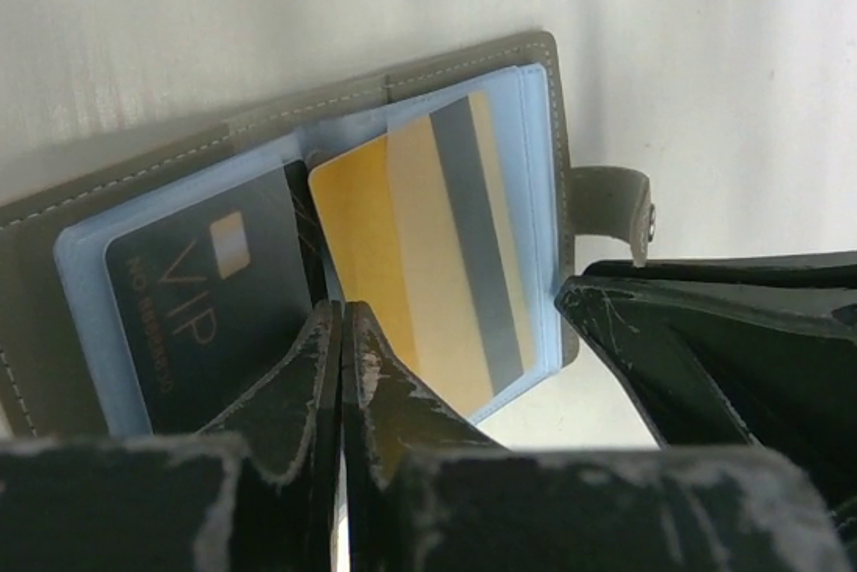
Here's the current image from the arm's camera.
Which side of the black VIP card near (206,269) is the inner side, facing the wallet, in the image, right or left?
right
Would it be wrong to deny that the wallet is to the left of the black VIP card near (206,269), from the camera's perspective?
no
